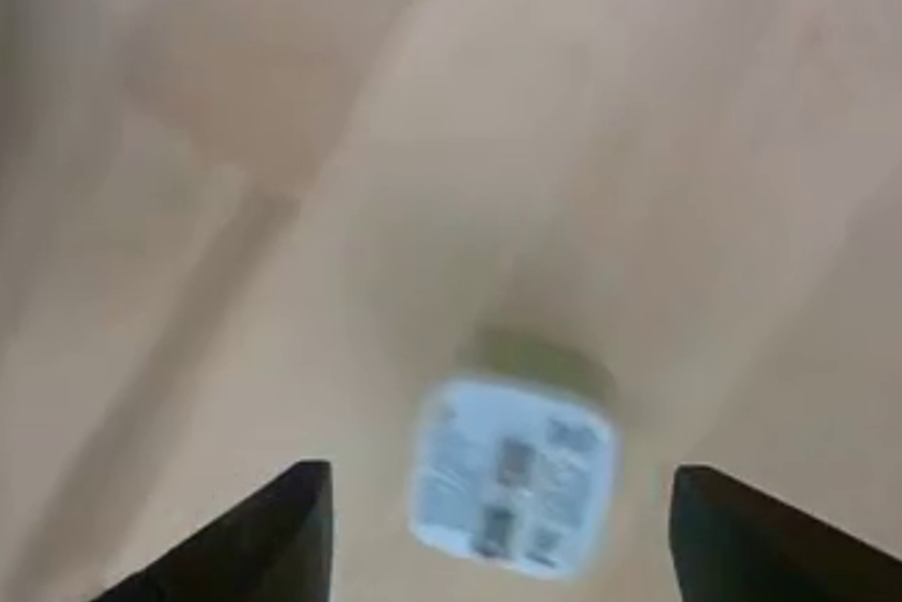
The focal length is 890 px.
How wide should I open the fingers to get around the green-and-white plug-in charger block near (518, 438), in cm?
3.2 cm

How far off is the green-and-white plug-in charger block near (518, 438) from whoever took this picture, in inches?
5.7 in

